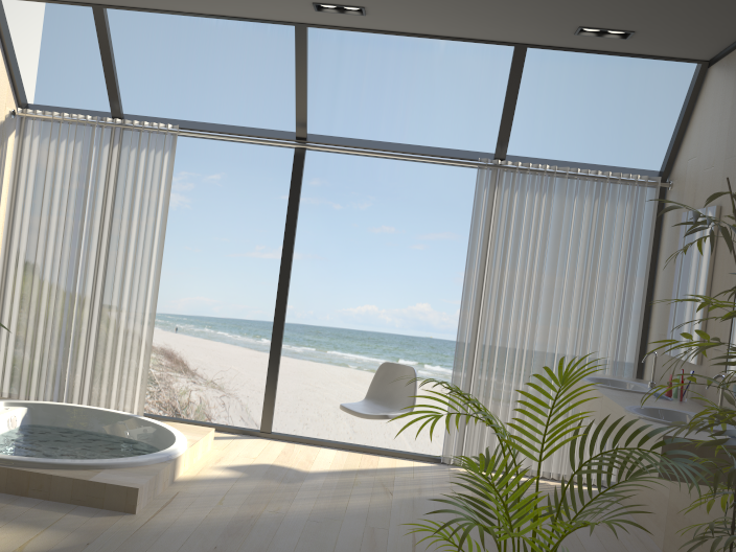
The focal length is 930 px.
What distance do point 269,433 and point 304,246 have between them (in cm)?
1035

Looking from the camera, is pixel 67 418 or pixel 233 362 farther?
pixel 233 362

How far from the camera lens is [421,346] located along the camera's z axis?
16.7m

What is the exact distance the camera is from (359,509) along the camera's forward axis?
4.95 metres

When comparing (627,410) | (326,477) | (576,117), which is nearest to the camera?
(627,410)

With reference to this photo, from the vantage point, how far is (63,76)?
49.3 ft

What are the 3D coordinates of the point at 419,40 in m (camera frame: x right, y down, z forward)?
(0.92, -4.23, 16.65)

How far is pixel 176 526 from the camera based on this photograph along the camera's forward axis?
166 inches

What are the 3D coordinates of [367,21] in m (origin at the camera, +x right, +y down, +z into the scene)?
(0.00, -1.54, 5.57)

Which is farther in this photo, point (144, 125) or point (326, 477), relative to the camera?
point (144, 125)

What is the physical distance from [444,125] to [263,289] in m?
4.36

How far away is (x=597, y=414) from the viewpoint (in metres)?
5.05

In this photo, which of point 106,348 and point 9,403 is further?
point 106,348

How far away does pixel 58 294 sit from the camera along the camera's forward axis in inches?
253

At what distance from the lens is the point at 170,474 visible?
4.91 m

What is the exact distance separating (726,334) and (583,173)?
5.87 feet

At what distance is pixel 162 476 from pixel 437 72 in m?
13.0

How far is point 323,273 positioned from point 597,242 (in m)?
10.7

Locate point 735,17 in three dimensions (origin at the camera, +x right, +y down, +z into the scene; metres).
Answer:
(1.83, -1.30, 4.75)

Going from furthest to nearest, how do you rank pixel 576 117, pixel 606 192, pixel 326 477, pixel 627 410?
pixel 576 117, pixel 606 192, pixel 326 477, pixel 627 410

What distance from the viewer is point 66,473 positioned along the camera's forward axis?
4.40 metres

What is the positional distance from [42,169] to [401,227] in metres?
10.6

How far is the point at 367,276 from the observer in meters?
16.7
